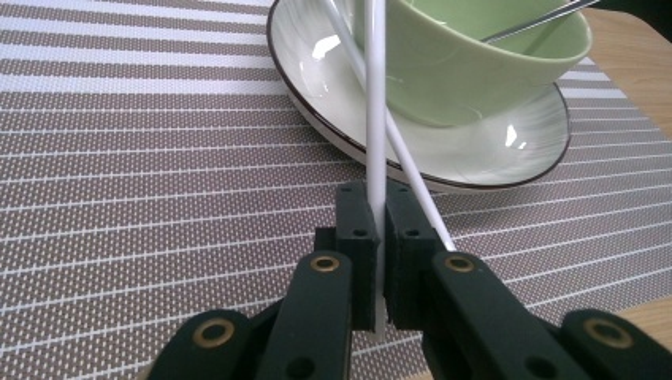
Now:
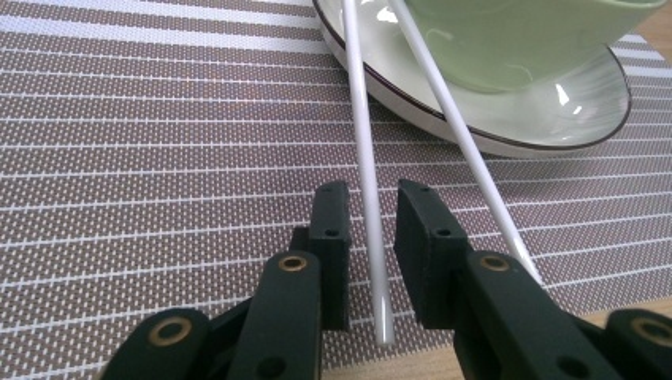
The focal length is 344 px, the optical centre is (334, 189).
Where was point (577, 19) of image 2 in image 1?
[509, 72]
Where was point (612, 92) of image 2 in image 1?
[555, 123]
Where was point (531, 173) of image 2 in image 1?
[484, 202]
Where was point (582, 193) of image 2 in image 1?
[531, 219]
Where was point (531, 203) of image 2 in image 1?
[483, 233]
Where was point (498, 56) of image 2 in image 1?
[445, 100]
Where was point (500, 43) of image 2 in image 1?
[445, 90]
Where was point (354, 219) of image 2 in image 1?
hidden
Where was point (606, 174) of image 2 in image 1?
[554, 199]
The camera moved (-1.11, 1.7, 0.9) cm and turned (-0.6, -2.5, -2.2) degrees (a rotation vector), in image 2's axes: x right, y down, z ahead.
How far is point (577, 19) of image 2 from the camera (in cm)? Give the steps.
In image 1: (509, 72)
Lens distortion: small
Corrected for the turn = (509, 72) rotated by (0.6, 2.5, 2.2) degrees = (534, 72)
Disparity in y = 72 − 19 = 53 px
Pixels from centre = 72 − 189 = -117 px
Depth = (focal length × move down − pixels from centre × move ahead) / disparity = (344 × 1.7 − (-117) × 0.9) / 53 = (584.8 − (-105.3)) / 53 = 690.1 / 53 = 13.0 cm
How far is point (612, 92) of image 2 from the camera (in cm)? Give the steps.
In image 1: (555, 123)
Lens distortion: small
Corrected for the turn = (555, 123) rotated by (0.6, 2.5, 2.2) degrees = (580, 126)
Disparity in y = 126 − 92 = 34 px
Pixels from centre = 126 − 189 = -63 px
Depth = (focal length × move down − pixels from centre × move ahead) / disparity = (344 × 1.7 − (-63) × 0.9) / 34 = (584.8 − (-56.7)) / 34 = 641.5 / 34 = 18.9 cm
